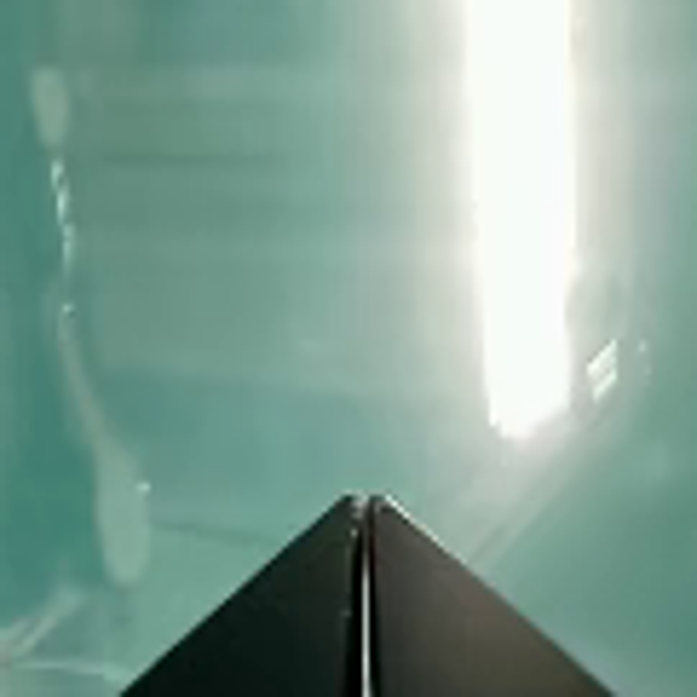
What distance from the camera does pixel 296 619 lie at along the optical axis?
15.2 centimetres

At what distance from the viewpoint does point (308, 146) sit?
313 mm

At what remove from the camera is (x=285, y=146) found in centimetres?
31.6

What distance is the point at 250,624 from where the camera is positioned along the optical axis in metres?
0.150

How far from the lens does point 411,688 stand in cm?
13.9

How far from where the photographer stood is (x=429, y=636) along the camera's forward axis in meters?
0.148

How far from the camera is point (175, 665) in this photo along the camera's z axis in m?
0.140
